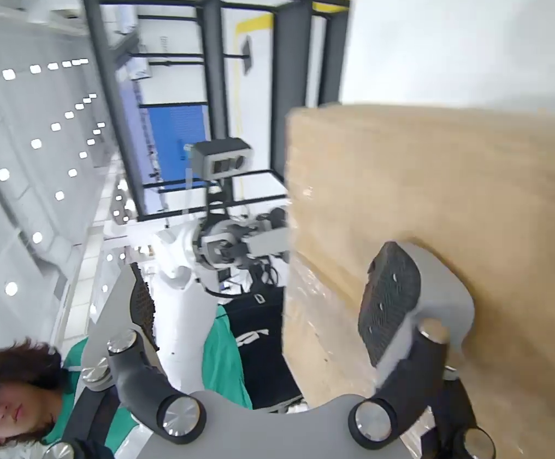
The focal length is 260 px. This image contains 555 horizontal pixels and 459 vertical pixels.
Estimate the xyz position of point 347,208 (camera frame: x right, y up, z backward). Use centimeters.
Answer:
(3.2, 1.0, -12.7)

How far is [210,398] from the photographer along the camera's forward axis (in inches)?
2.37

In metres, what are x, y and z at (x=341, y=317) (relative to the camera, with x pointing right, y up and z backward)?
(0.036, -0.053, -0.153)

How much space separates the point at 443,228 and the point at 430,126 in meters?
0.034

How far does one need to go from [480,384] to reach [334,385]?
119 mm

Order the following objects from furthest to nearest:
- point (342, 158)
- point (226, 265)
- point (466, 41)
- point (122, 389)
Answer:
1. point (226, 265)
2. point (466, 41)
3. point (342, 158)
4. point (122, 389)

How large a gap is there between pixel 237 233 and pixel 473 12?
0.268 metres

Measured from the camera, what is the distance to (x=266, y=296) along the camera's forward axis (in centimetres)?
85.1

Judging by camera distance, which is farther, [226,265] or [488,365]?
[226,265]

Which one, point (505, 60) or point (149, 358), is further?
point (505, 60)

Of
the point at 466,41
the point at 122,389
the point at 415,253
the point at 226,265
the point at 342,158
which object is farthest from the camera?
the point at 226,265

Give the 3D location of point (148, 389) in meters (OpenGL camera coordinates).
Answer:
(-0.032, -0.039, -0.063)

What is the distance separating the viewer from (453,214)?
3.18 inches

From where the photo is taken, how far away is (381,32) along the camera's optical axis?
26.6cm

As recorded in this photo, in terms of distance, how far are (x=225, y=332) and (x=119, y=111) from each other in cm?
88.8

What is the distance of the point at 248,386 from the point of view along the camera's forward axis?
70.7cm

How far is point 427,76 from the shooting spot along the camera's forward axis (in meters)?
0.232

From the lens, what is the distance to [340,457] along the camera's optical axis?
49 millimetres

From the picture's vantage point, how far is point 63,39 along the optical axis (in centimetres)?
440.9

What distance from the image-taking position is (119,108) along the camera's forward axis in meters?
0.984

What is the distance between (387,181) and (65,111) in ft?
20.711
